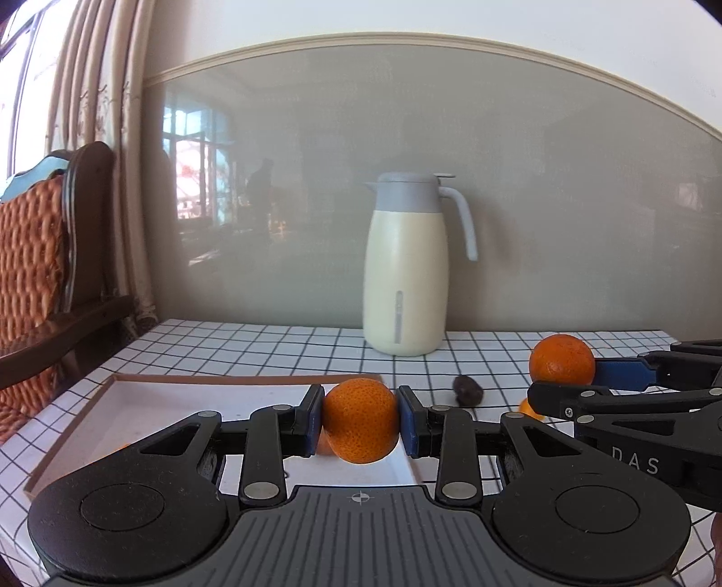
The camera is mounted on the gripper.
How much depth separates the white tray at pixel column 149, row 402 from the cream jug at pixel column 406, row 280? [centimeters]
Just about 13.0 centimetres.
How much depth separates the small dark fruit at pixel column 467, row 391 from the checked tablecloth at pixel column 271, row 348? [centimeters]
Just about 16.6 centimetres.
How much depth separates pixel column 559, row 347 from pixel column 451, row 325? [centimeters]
Just about 47.5 centimetres.
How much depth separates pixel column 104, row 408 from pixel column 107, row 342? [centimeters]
Just about 25.5 centimetres.
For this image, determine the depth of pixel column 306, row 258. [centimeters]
I'd estimate 62.9 centimetres.
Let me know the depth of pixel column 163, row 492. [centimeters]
Around 5.3 centimetres.
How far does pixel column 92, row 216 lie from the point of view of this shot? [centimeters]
Pixel column 92, row 216 sits about 50.4 centimetres away.
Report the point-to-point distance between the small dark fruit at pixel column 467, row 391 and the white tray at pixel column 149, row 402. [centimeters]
About 38.6 centimetres.
